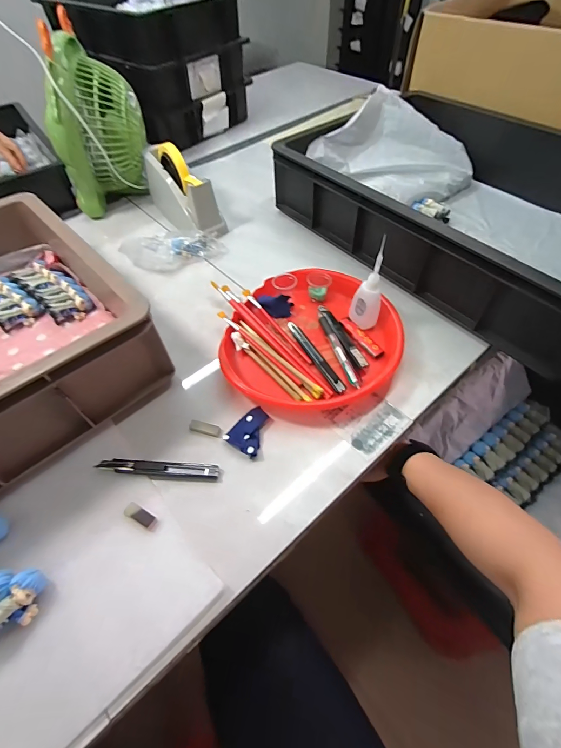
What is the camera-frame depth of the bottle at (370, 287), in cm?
47.4
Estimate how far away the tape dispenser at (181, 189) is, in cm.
67.3
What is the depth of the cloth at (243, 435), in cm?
42.4
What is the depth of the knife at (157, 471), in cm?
39.9
